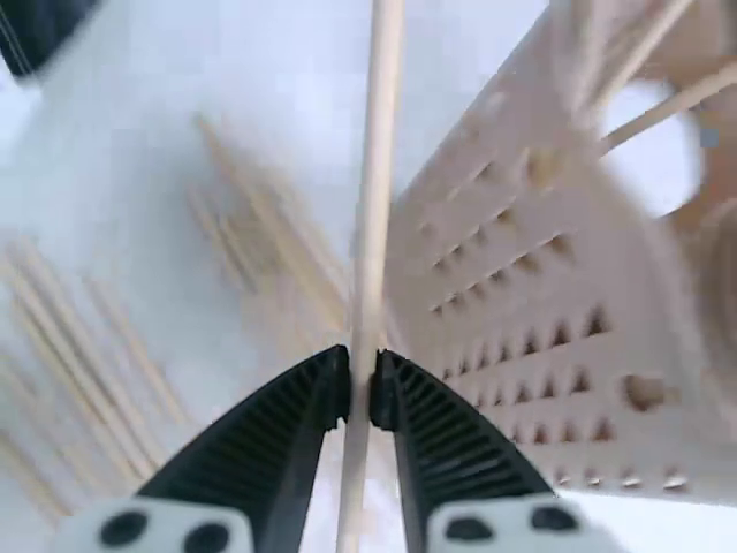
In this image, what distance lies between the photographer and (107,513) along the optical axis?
0.074m

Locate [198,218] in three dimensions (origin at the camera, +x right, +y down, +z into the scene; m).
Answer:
(-0.092, -0.030, 0.264)

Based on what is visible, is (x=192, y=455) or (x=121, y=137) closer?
(x=192, y=455)

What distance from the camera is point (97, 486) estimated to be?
0.706 ft

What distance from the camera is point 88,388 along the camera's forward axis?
226mm

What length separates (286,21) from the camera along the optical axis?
1.014 ft

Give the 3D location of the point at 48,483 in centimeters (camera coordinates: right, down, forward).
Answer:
(-13.4, 8.4, 21.0)

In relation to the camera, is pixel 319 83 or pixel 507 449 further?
pixel 319 83

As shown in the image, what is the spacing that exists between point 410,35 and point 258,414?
0.296 metres

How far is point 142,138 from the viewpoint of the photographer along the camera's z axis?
266 mm

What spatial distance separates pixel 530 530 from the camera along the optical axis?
0.074 meters

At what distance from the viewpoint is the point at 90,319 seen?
235mm

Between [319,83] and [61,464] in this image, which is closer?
[61,464]

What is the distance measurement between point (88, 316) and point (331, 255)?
0.118 m

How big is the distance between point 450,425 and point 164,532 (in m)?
0.053

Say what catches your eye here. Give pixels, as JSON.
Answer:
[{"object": "basket wall", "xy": [541, 289]}]

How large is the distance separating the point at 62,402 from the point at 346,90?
8.64 inches

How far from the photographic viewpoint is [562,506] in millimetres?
78
